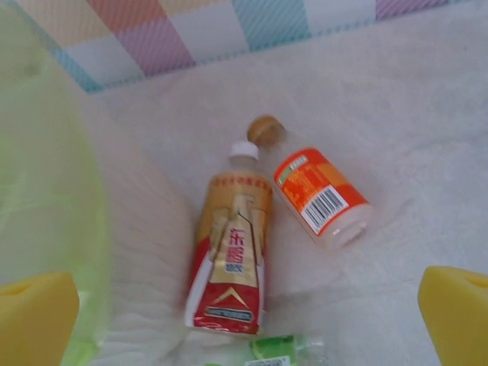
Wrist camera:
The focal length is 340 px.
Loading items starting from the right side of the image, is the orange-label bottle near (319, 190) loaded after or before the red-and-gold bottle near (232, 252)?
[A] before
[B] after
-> A
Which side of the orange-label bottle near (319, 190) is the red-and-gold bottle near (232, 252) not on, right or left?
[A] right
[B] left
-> A
